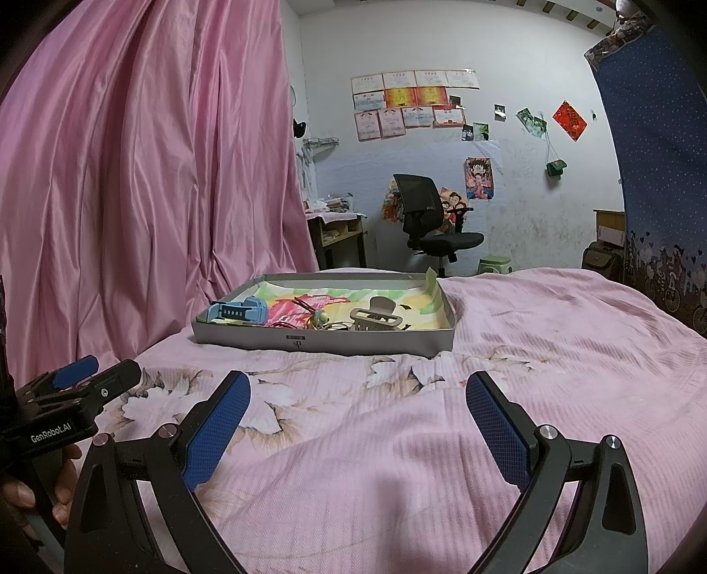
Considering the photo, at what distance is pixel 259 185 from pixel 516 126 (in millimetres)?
2162

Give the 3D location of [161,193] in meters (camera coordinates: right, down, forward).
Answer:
(-0.523, -0.281, 0.554)

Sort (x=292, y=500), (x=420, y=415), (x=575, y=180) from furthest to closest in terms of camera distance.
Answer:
(x=575, y=180) > (x=420, y=415) > (x=292, y=500)

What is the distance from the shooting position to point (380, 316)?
329 mm

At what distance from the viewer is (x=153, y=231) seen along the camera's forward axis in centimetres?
45.2

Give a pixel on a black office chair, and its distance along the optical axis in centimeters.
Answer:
[428,221], 187.5 centimeters

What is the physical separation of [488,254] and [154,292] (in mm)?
2303

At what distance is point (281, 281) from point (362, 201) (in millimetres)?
1854

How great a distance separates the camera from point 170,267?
51.6 cm

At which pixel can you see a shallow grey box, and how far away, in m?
[248, 336], 0.314 m

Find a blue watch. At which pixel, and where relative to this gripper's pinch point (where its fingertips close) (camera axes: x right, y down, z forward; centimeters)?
(241,311), offset (-15.7, -1.7, 22.1)

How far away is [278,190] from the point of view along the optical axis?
115.4 centimetres

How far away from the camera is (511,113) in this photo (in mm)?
1674

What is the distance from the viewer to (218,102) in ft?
2.808

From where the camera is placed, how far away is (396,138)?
1.995 metres

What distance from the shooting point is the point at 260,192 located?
1141 mm

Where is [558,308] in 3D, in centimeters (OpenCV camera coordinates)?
(34.3, 1.8, 36.6)

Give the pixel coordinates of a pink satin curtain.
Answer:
(133, 177)

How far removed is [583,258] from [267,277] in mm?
1679

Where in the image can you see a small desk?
(340,230)

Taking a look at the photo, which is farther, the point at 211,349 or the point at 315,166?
the point at 315,166

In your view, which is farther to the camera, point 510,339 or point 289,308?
point 289,308
